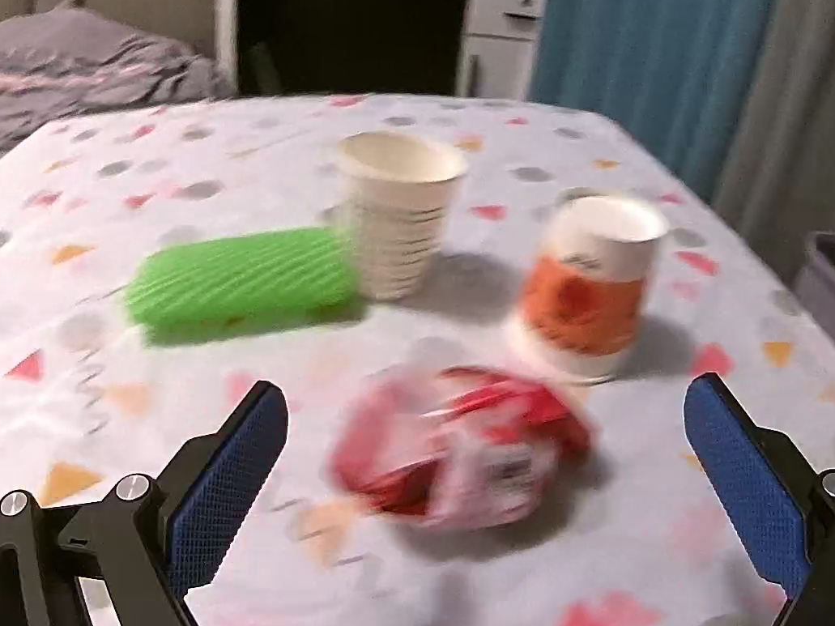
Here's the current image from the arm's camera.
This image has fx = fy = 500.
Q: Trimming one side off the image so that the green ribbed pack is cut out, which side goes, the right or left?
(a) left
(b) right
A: a
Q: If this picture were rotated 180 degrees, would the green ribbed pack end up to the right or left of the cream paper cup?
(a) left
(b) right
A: b
